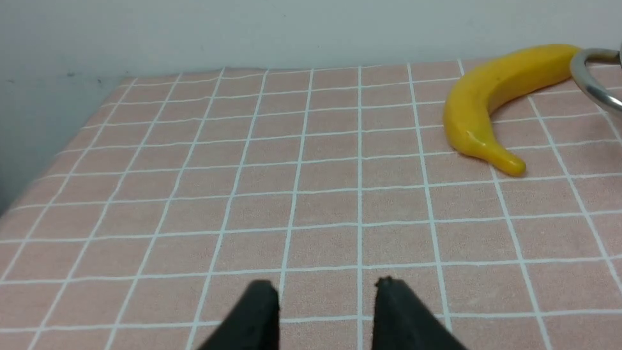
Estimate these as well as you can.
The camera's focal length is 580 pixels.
Could you estimate how far pixel (527, 124) is from the camera in cm? 45
Who's closer to the camera, pixel (351, 120) or pixel (202, 66)? pixel (351, 120)
How far from the camera would you say pixel (160, 306) is in cm? 34
the depth at pixel (497, 60) in cm? 48
Estimate the distance from the camera to pixel (39, 260). (Unit: cm) 39
Depth estimate for pixel (301, 91), please. (Unit: cm) 54
